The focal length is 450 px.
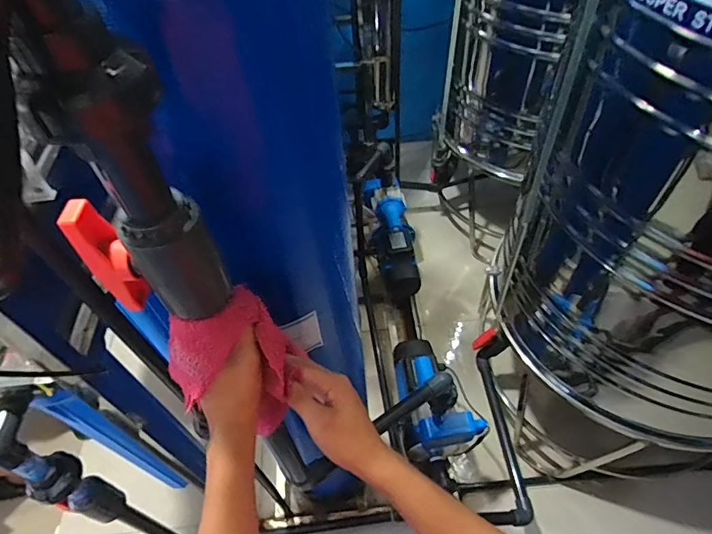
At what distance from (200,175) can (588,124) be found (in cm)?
70.3

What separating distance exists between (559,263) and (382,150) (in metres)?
0.63

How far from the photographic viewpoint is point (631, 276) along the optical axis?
767 millimetres

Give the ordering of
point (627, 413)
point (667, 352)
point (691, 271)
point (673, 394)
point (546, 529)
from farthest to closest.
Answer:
point (667, 352)
point (546, 529)
point (627, 413)
point (673, 394)
point (691, 271)

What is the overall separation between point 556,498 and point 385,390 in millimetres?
568

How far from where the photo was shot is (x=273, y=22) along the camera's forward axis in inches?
14.39

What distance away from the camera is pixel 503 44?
1.36m

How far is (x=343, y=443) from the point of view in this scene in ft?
1.34

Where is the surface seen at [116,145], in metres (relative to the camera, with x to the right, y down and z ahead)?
(-0.133, -0.068, 0.253)

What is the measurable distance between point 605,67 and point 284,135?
50.7 centimetres

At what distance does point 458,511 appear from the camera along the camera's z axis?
0.41 metres

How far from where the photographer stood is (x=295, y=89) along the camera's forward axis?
427 mm

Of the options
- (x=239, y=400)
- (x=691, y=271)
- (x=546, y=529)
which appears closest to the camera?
(x=239, y=400)

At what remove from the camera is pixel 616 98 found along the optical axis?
66.9 cm

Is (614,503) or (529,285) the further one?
(614,503)

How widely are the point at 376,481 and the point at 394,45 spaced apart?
148.2 cm

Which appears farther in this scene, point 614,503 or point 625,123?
point 614,503

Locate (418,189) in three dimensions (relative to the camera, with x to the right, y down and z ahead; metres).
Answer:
(0.280, -0.348, 2.042)

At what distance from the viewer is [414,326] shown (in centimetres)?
162.4

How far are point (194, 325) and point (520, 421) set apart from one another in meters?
1.22

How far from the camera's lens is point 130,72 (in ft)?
0.75

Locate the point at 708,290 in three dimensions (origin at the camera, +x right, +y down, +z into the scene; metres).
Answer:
(0.524, 0.035, 0.676)
